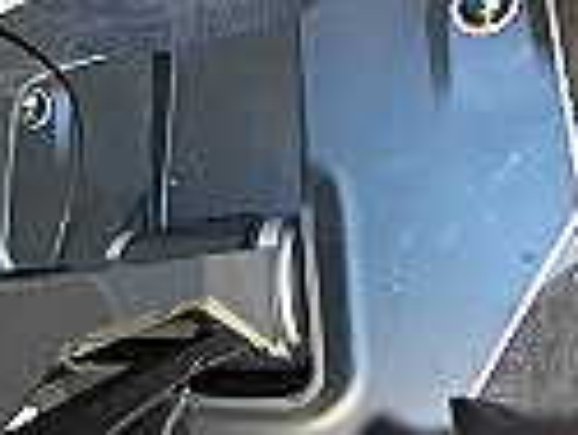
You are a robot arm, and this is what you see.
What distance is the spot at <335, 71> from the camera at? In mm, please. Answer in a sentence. The spot at <335, 71> sits 435 mm from the camera.
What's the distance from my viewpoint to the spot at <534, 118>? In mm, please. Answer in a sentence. The spot at <534, 118> sits 382 mm from the camera.
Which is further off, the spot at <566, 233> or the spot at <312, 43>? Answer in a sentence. From the camera's viewpoint, the farther of the spot at <566, 233> and the spot at <312, 43> is the spot at <312, 43>.
